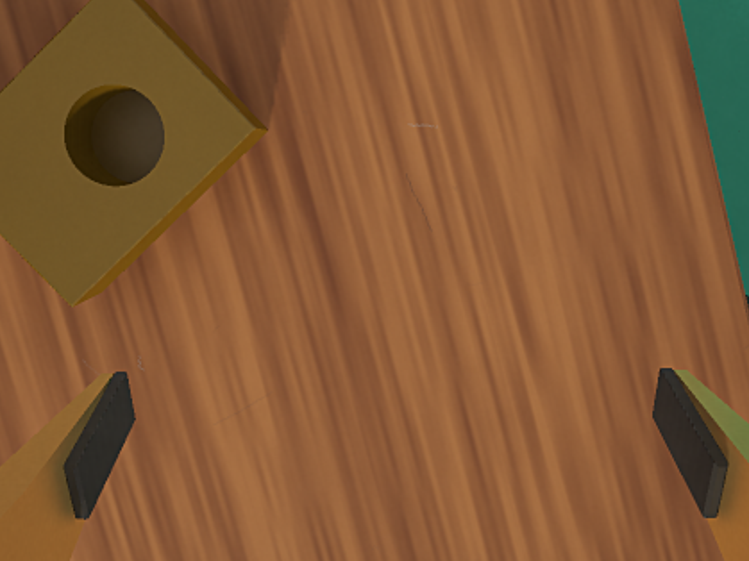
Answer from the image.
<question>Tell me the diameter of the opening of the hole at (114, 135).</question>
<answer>approximately 2.9 cm</answer>
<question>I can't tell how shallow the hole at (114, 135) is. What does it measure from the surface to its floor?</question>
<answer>approximately 2.0 cm</answer>
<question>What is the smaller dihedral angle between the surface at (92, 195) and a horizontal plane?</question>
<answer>approximately 0°</answer>
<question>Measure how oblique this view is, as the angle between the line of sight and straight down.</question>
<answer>approximately 10°</answer>
